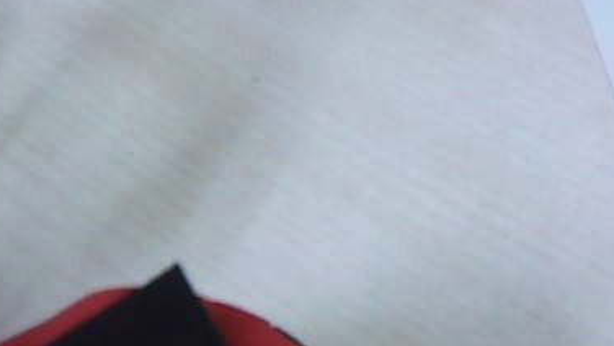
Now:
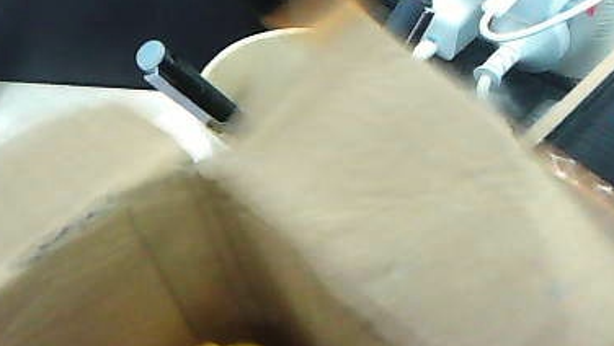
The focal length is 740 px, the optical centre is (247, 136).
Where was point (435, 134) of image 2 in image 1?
out of view
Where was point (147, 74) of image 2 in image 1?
out of view
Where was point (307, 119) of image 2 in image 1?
out of view
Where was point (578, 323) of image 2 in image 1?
out of view
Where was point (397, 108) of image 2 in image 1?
out of view
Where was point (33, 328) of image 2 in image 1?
out of view
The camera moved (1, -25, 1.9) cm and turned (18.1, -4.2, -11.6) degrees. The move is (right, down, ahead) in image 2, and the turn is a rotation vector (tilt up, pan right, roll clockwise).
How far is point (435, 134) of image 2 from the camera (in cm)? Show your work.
Match in image 1: out of view, so can't triangulate
Depth by eye ~ 18.4 cm
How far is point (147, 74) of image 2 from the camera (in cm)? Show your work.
Match in image 1: out of view, so can't triangulate
Depth by eye ~ 24.9 cm
